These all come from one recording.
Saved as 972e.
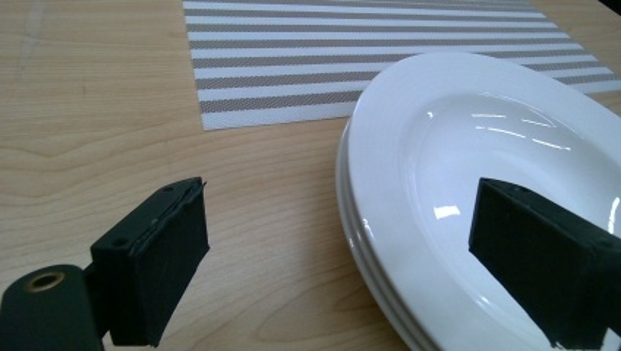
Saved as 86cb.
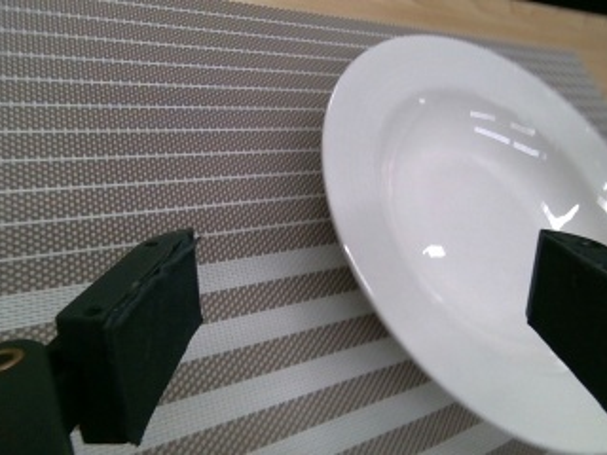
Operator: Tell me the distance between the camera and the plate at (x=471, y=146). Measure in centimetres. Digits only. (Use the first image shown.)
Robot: 19.9
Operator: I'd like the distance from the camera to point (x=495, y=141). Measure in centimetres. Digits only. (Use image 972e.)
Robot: 20.5
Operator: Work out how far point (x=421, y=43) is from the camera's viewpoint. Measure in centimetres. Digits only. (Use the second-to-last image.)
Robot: 31.2
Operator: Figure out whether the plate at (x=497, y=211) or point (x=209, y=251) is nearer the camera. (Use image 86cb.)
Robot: point (x=209, y=251)
